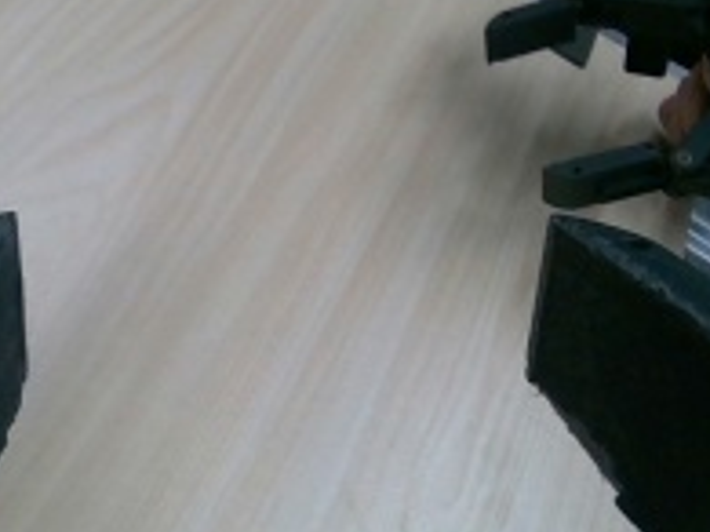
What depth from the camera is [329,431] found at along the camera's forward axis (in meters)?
0.279

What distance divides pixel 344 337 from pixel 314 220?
2.06 inches

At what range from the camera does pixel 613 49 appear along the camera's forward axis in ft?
1.561

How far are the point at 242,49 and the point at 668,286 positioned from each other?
1.006ft

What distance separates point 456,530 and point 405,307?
3.32 inches

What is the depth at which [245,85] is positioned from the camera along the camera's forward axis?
1.147ft

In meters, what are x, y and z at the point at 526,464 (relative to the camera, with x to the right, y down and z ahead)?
(0.060, 0.071, 0.306)

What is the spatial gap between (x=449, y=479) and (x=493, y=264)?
0.101m

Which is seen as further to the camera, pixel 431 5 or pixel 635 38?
pixel 431 5

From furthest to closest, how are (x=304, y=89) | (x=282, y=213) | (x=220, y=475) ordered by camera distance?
(x=304, y=89)
(x=282, y=213)
(x=220, y=475)

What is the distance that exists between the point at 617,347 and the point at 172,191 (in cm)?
23.8

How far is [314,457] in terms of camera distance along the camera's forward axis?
0.272 metres

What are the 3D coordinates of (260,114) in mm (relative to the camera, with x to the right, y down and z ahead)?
(-42, -67, 344)

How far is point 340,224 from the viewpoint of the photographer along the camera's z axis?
0.331 meters

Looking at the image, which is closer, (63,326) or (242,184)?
(63,326)

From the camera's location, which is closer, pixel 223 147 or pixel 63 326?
pixel 63 326

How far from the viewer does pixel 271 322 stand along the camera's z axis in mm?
292

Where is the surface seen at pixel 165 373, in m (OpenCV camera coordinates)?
(-0.065, 0.037, 0.264)

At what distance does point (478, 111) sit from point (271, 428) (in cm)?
20.6

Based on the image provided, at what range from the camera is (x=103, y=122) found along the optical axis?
30.7cm

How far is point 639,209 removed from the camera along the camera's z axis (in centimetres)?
41.0

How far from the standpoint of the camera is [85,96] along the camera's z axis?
0.310 metres

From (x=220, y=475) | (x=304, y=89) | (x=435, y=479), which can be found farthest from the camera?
(x=304, y=89)
